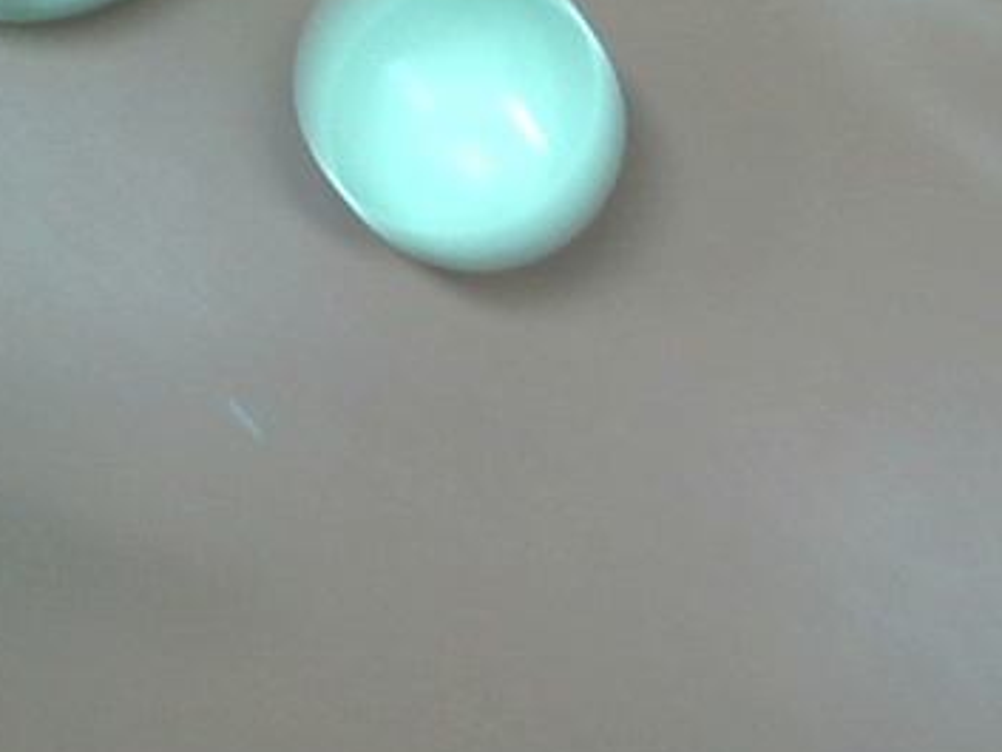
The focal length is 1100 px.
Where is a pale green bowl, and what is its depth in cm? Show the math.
Location: (461, 109)
Opposite edges: (344, 194), (577, 13)
Size in the image = √((577 - 344)² + (194 - 13)²) = 295 px
Real size ≈ 13.4 cm
Depth = focal length × real size / size in the image = 1100 × 13.4 / 295 = 50.0 cm
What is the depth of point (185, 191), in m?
0.528
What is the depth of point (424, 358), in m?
0.531
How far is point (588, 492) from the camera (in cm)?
53.3
